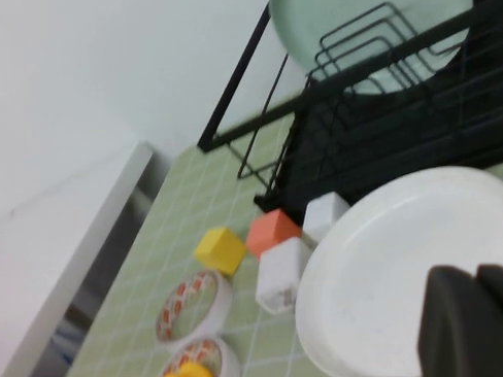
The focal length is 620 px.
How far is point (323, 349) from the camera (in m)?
0.455
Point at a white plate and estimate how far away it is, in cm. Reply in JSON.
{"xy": [451, 216], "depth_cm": 45.3}
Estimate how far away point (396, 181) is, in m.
0.512
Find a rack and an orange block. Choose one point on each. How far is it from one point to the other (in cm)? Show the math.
Rack: pixel (476, 111), depth ≈ 49.0 cm
Orange block: pixel (273, 228), depth ≈ 56.7 cm
Gap in the image plane ≈ 18.2 cm
Depth gap = 56.7 − 49.0 = 7.7 cm
Total distance = √(gap in the image plane² + depth gap²) = √(18.2² + 7.7²) = 19.8 cm
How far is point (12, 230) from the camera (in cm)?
121.8
